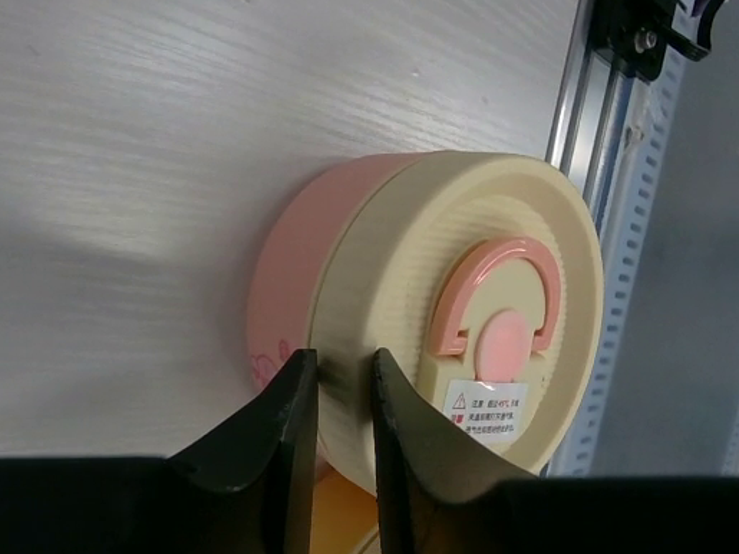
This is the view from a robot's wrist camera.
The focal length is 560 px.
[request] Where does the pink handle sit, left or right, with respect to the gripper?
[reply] right
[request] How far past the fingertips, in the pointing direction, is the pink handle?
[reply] 9 millimeters
